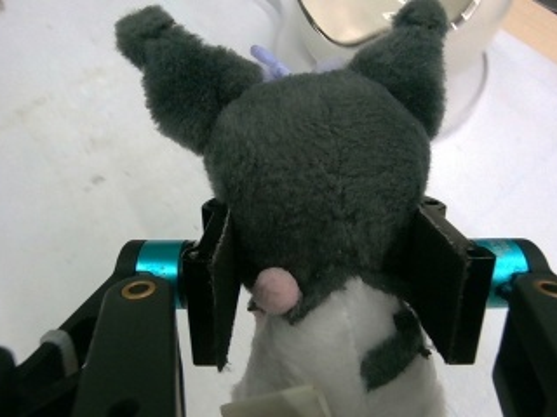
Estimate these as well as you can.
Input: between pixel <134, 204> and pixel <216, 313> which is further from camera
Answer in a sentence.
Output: Pixel <134, 204> is farther.
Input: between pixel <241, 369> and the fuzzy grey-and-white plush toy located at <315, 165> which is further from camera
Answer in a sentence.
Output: Pixel <241, 369> is farther.
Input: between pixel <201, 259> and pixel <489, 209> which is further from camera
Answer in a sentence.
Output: Pixel <489, 209> is farther.
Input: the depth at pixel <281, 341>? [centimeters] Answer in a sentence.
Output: I'd say 7.6 cm.
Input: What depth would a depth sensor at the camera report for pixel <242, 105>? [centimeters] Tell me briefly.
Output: 8.3 cm.
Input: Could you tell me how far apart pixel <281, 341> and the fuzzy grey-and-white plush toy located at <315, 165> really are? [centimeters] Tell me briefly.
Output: 3.6 cm
